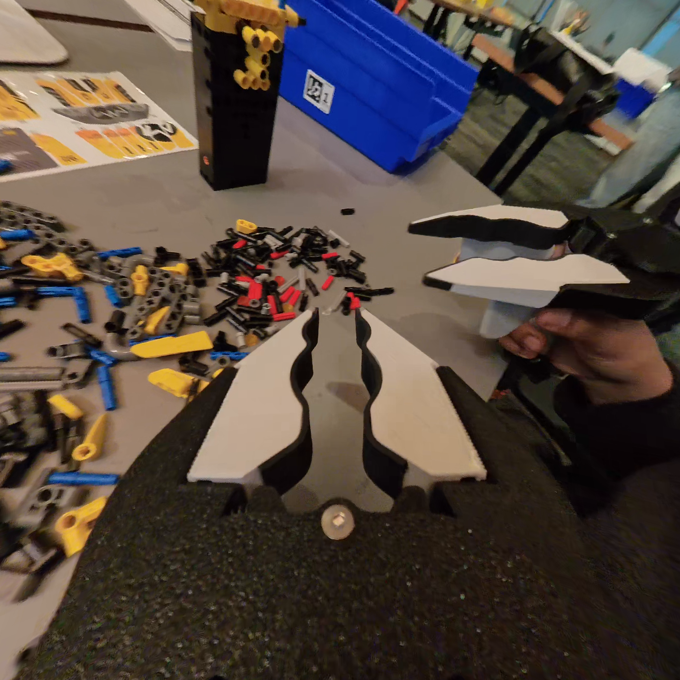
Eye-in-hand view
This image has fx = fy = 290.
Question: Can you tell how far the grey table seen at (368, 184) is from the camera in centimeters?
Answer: 35.3

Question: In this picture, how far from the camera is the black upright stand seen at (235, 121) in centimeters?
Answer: 22.1

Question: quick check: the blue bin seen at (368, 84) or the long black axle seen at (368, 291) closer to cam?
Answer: long black axle

